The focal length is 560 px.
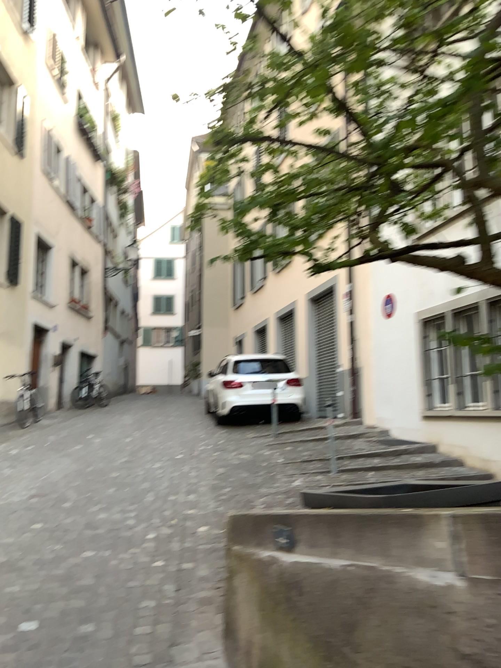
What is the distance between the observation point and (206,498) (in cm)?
497

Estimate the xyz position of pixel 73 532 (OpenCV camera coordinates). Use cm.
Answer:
(-132, 149, 414)

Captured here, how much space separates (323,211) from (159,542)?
2.73 metres

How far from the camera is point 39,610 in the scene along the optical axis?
2.96m

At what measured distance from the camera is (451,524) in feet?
4.52

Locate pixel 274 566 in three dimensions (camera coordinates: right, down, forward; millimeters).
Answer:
(86, 902, 2150)

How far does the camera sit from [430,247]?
248 centimetres

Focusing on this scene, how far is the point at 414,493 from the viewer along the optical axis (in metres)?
2.28

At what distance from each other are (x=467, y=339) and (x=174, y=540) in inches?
105

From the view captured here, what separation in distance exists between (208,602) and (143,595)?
392 millimetres

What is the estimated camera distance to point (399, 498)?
7.31 feet

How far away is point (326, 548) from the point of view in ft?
6.10

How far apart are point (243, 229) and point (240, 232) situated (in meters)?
0.04

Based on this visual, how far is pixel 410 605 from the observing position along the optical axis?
1.49 m

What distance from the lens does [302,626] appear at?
196 cm

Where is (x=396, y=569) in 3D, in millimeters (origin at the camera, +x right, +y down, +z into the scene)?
(402, 656, 1546)
